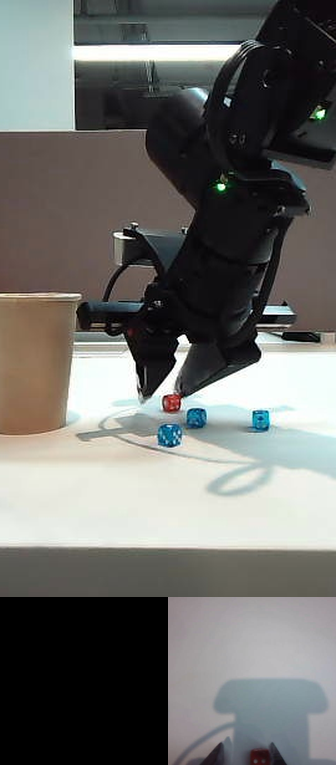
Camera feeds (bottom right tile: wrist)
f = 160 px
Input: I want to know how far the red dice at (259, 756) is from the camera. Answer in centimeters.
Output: 10.7 cm
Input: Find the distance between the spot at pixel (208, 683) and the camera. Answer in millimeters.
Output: 131 mm
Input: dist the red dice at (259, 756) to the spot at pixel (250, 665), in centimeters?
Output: 6.9 cm
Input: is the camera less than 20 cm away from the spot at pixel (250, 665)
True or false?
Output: True
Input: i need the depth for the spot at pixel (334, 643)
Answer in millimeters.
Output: 130 mm
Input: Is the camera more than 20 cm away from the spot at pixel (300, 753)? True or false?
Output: False
